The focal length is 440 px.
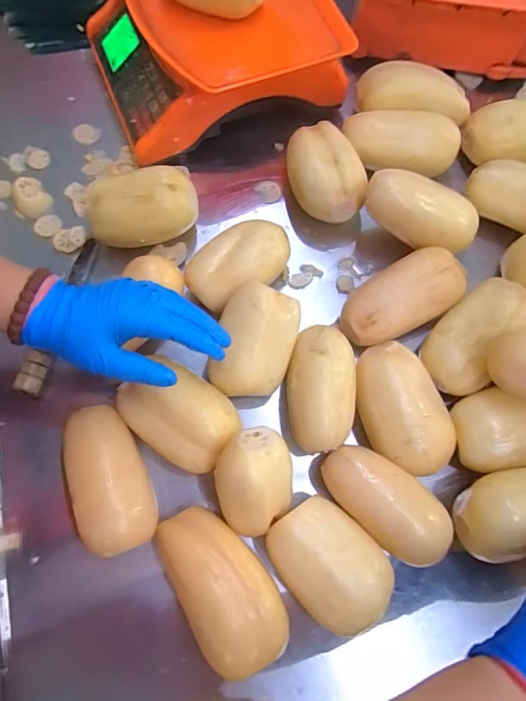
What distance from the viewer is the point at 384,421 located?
0.434 metres

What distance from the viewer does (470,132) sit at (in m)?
0.545

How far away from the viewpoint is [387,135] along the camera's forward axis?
52.0 cm

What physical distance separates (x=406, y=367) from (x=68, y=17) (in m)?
0.664

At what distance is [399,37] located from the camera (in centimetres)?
57.1

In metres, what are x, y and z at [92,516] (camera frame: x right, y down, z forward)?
(-0.149, 0.144, 0.385)

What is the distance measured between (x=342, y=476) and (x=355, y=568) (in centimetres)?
7.6

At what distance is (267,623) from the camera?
0.380 metres

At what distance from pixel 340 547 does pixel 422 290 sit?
264mm

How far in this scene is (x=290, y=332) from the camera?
0.444 meters

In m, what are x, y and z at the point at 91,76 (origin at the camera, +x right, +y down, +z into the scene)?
(-0.247, -0.394, 0.597)

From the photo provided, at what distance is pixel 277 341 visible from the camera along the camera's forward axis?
43.5 centimetres

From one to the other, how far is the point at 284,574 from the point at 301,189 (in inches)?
15.71

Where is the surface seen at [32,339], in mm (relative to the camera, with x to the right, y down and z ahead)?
(-180, -10, 335)

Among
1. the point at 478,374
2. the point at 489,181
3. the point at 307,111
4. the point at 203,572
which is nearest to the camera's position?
the point at 203,572

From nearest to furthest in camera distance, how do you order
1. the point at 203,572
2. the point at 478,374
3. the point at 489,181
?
the point at 203,572 → the point at 478,374 → the point at 489,181

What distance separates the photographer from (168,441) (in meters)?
0.419

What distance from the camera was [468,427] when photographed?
440mm

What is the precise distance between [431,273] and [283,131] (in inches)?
11.39

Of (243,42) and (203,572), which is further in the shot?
(243,42)

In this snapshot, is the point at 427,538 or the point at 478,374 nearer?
the point at 427,538

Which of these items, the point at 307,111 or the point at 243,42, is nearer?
the point at 243,42

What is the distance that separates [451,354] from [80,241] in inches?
17.25
